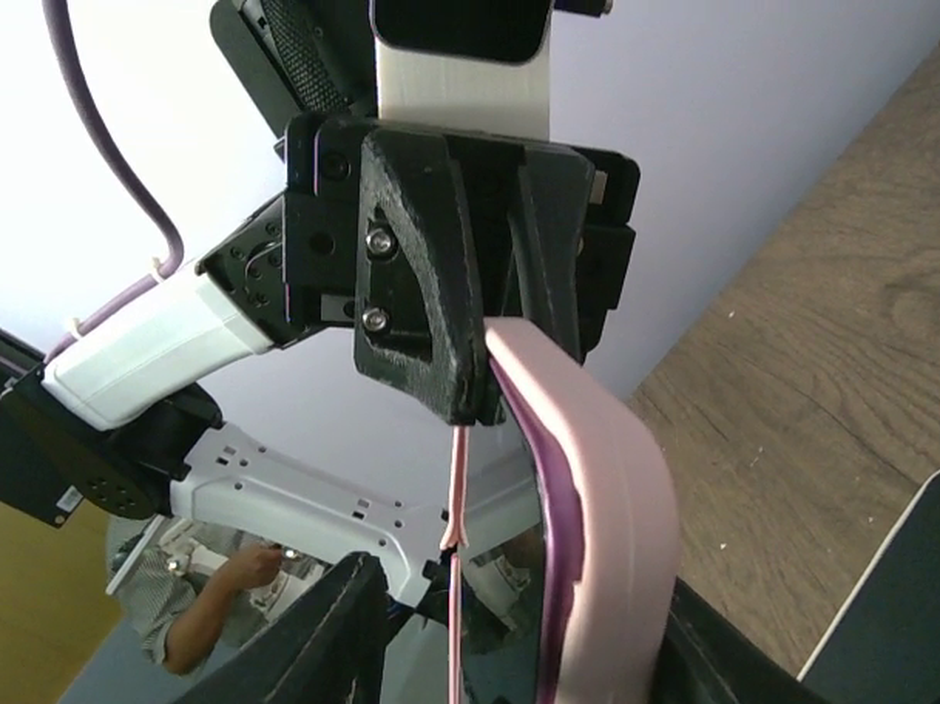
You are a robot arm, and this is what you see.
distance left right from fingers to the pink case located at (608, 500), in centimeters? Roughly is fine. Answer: right: 1cm
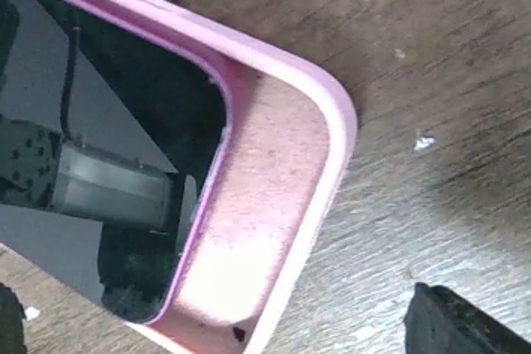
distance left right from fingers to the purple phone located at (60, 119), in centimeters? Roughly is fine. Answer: left: 3cm
